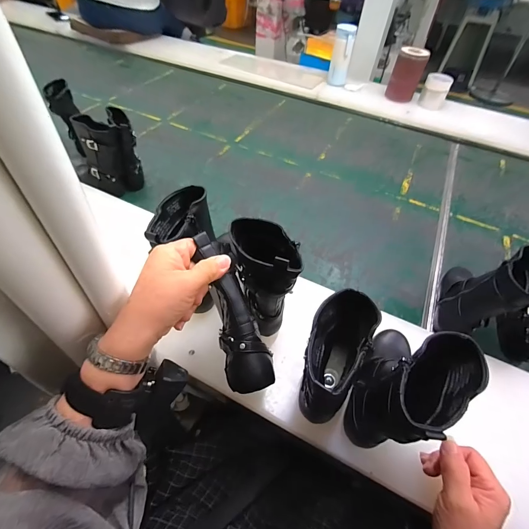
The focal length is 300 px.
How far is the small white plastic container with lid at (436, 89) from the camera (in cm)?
112.2
